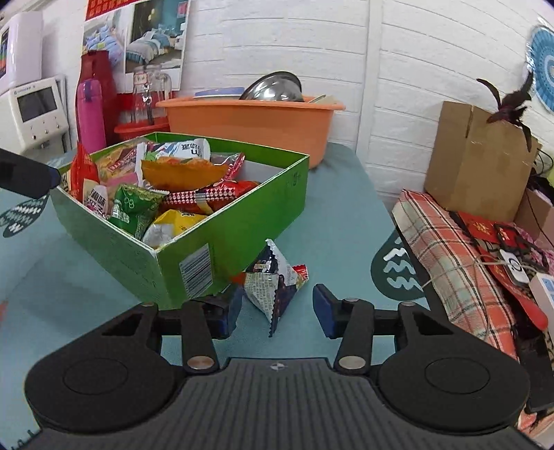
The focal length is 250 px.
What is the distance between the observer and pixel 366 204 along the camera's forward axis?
0.331m

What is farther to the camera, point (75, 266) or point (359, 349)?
point (75, 266)

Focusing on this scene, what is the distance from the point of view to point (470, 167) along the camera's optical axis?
17.08 inches

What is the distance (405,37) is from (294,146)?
1.415 feet

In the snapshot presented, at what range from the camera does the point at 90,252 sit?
203 mm

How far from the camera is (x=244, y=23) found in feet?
1.544

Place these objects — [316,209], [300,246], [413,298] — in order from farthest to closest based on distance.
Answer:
[316,209]
[300,246]
[413,298]

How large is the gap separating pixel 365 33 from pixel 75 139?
37.26 inches

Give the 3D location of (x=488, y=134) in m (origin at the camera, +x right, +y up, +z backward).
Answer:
(0.443, 0.190, -0.387)

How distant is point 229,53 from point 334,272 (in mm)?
567

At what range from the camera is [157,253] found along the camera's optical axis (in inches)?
4.78

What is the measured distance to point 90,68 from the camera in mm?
426

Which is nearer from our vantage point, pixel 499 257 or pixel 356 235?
pixel 356 235

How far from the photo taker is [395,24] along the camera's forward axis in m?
0.422

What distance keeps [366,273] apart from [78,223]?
0.265m

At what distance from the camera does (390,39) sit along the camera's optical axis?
44.6 centimetres

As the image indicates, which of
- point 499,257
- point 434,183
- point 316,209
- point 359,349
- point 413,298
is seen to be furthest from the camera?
point 434,183

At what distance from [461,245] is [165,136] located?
543 millimetres

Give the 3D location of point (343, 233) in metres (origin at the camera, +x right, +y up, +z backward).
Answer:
(0.070, -0.009, -0.270)

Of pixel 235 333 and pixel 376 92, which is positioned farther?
pixel 376 92

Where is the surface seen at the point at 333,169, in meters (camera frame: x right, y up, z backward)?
(0.098, 0.099, -0.444)

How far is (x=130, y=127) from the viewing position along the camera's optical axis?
0.537 meters

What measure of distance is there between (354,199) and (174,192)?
238 mm
